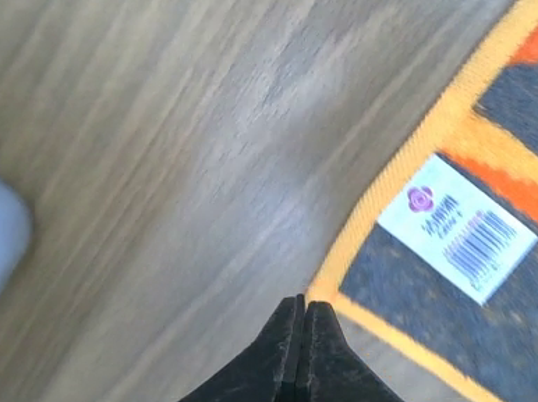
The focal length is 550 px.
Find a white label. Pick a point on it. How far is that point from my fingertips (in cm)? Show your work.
Where the fingertips would meet: pixel (307, 309), depth ≈ 14.9 cm
White label: pixel (471, 241), depth ≈ 19.2 cm
Forward = object depth − fingertip depth = 19.2 − 14.9 = 4.3 cm
Right of the fingertips ≈ 5.6 cm
Down from the fingertips ≈ -1.9 cm
Straight-line distance = √(forward² + right² + down²) = √(4.3² + 5.6² + (-1.9)²) = 7.3 cm
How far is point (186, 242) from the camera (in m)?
0.20
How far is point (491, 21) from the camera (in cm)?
17.1
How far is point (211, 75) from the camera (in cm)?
18.4
